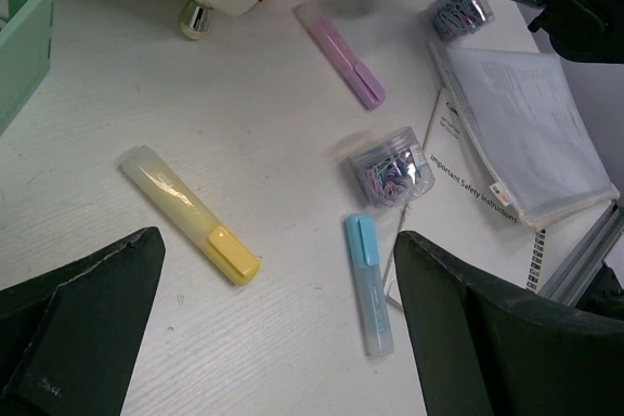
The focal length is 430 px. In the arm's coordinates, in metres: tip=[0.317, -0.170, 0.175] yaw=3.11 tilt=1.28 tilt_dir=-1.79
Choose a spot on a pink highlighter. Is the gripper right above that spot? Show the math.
Pink highlighter: at (363, 83)
Where the gripper would land: (158, 286)
Gap right in the picture ≈ 0.167 m
Gap up in the picture ≈ 0.197 m
Picture right, in the arm's axes = (cos(yaw), sin(yaw)) = (cos(3.11), sin(3.11)) = (-1.000, 0.032)
Picture up, in the arm's axes = (-sin(yaw), cos(yaw)) = (-0.032, -1.000)
Move = gap right × picture right + gap up × picture up = 0.167 × (-1.000, 0.032) + 0.197 × (-0.032, -1.000) = (-0.173, -0.192) m
Target = tip + move = (0.317, -0.170) + (-0.173, -0.192) = (0.144, -0.362) m
Length of the move = √((-0.173)² + (-0.192)²) = 0.258 m
Lined up (within 0.02 m)? 0.258 ≥ 0.02, so no
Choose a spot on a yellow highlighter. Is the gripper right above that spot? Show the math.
Yellow highlighter: at (142, 165)
Where the gripper would land: (158, 286)
Gap right in the picture ≈ -0.021 m
Gap up in the picture ≈ 0.076 m
Picture right, in the arm's axes = (cos(yaw), sin(yaw)) = (cos(3.11), sin(3.11)) = (-1.000, 0.032)
Picture up, in the arm's axes = (-sin(yaw), cos(yaw)) = (-0.032, -1.000)
Move = gap right × picture right + gap up × picture up = -0.021 × (-1.000, 0.032) + 0.076 × (-0.032, -1.000) = (0.019, -0.077) m
Target = tip + move = (0.317, -0.170) + (0.019, -0.077) = (0.336, -0.247) m
Length of the move = √(0.019² + (-0.077)²) = 0.079 m
Lined up (within 0.02 m)? 0.079 ≥ 0.02, so no
